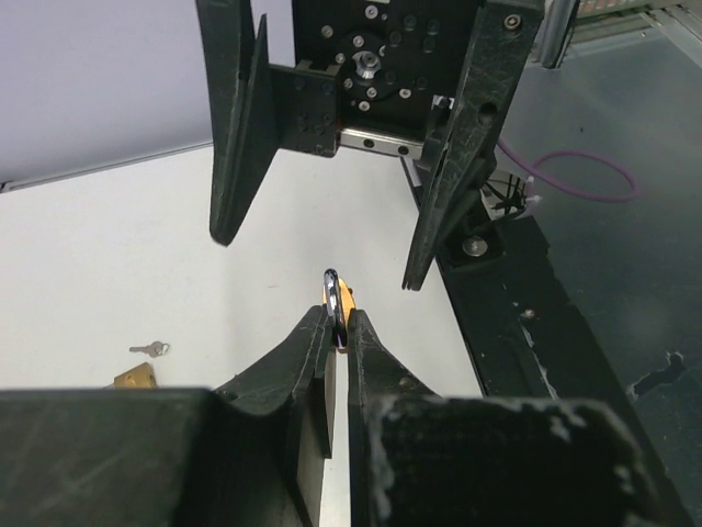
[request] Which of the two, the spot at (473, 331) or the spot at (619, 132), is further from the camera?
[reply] The spot at (619, 132)
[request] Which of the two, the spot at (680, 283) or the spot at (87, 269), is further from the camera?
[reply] The spot at (87, 269)
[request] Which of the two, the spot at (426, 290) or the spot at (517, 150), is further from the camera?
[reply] The spot at (517, 150)
